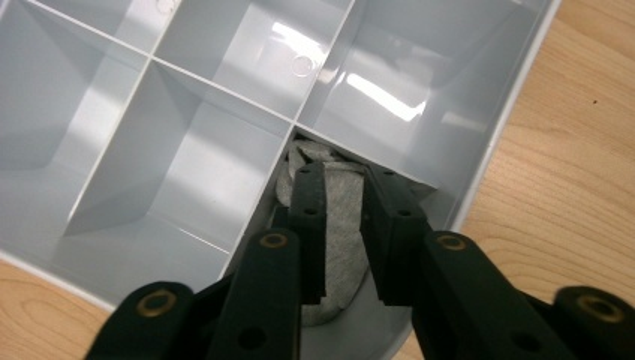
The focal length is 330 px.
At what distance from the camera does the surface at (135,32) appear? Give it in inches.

7.1 inches

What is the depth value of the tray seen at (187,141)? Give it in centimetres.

17.7 centimetres

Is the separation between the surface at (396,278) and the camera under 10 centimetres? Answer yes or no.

yes

